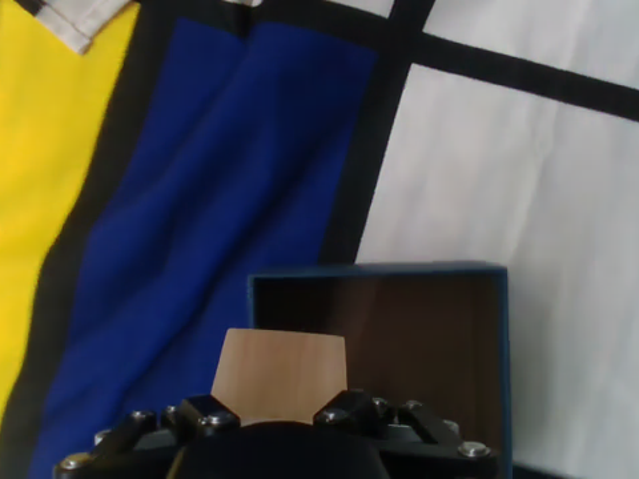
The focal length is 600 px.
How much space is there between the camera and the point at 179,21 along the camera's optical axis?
39.4 cm

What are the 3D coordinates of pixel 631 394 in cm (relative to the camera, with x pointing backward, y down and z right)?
(-41.1, 10.2, 20.6)

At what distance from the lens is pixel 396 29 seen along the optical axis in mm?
394

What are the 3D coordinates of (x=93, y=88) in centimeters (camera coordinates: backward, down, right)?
(-39.6, -10.1, -15.1)

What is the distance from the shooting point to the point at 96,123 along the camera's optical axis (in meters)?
0.398

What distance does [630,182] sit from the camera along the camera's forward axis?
0.405m

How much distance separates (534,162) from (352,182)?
12.0 centimetres

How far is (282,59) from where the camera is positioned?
0.381 metres

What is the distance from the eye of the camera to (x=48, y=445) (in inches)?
16.06

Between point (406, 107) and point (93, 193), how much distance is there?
217 millimetres

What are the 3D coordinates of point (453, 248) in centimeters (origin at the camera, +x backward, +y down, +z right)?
(-40.6, 0.6, 8.9)

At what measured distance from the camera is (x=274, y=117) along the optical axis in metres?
0.386

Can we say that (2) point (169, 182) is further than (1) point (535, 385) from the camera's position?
No

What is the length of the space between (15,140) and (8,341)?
0.449 ft

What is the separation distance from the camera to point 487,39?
39.9 cm

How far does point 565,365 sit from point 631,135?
6.16 inches

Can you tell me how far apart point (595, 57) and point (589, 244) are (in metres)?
0.121

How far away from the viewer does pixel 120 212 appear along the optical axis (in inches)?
15.30

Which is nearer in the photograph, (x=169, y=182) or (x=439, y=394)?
(x=169, y=182)

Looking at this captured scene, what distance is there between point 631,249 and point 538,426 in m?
0.132
